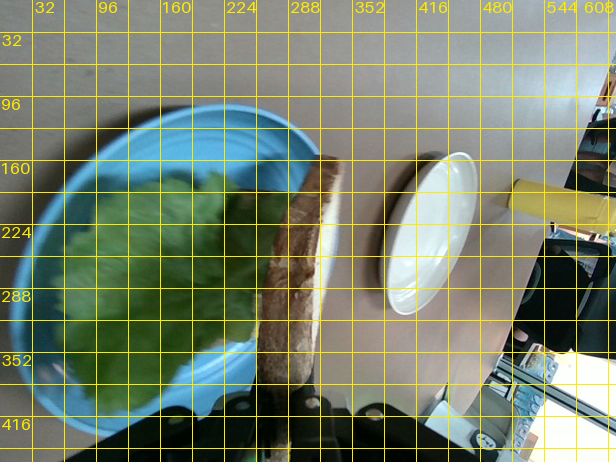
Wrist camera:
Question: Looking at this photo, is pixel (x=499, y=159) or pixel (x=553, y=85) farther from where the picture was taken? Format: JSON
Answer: {"value": "pixel (x=553, y=85)"}

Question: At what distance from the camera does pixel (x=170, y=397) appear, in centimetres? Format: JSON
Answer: {"value_cm": 23}

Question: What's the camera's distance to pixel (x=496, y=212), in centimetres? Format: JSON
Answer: {"value_cm": 69}

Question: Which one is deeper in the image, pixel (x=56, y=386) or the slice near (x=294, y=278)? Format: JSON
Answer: {"value": "pixel (x=56, y=386)"}

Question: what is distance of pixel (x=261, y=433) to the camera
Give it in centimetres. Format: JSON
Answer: {"value_cm": 12}

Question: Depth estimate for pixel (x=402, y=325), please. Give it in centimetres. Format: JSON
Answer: {"value_cm": 53}

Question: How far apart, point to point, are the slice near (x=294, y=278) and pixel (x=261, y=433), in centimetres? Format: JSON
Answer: {"value_cm": 5}

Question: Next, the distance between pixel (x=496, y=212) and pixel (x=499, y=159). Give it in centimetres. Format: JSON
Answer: {"value_cm": 13}

